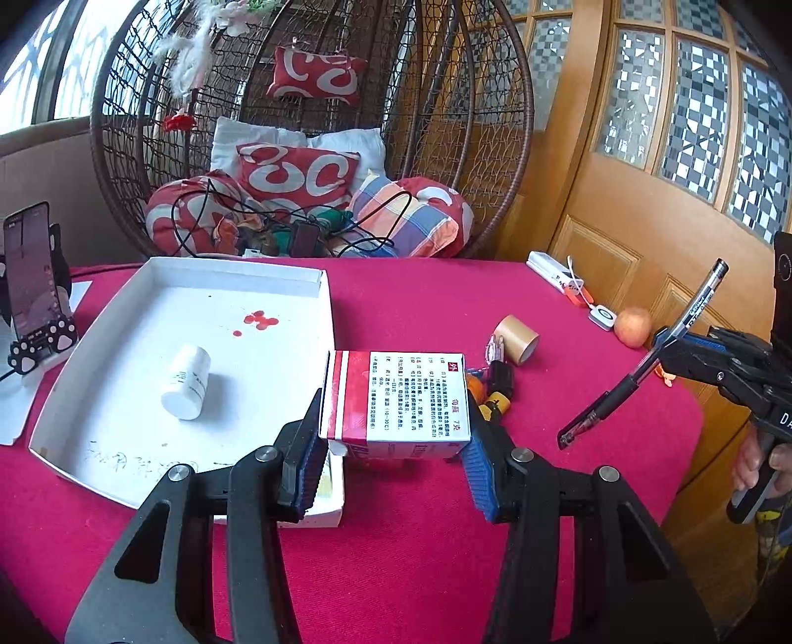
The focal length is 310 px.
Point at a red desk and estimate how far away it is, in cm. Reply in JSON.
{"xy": [421, 555], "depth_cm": 17.0}
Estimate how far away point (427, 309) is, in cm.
44.2
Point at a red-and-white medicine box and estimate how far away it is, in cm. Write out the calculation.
Position in the image: (396, 397)
Endpoints: (321, 405), (468, 405)
Size in pixels = 468 − 321 = 147 px
True size ≈ 4.8 cm
Distance from the camera = focal length × true size ÷ size in pixels = 310 × 4.8 ÷ 147 = 10.1 cm
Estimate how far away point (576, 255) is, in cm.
67.7
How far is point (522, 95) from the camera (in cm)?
57.0
